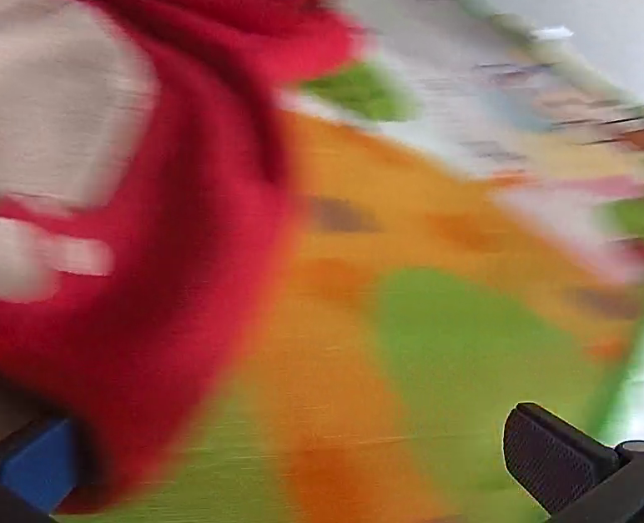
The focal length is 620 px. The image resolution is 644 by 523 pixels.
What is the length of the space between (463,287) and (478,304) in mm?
12

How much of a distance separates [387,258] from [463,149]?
0.685 ft

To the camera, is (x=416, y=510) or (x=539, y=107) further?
(x=539, y=107)

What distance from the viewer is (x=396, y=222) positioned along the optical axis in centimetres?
31.3

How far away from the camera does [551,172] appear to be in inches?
19.49

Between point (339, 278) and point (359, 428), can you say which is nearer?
point (359, 428)

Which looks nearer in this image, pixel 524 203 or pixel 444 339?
pixel 444 339

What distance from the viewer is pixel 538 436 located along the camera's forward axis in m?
0.113

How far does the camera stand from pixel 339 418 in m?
0.185

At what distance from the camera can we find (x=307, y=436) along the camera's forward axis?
0.173 metres

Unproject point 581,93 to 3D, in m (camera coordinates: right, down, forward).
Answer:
(0.302, -0.195, 0.656)

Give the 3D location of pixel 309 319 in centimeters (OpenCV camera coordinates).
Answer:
(-0.5, 2.1, 22.1)

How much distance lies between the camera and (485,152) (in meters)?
0.472

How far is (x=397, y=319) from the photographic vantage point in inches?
9.55

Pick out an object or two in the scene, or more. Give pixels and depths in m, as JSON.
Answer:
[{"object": "mat", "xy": [458, 330], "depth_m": 0.250}]

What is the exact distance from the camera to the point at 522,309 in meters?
0.280

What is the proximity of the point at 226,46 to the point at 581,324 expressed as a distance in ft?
0.756

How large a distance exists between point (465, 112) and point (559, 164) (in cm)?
9.7
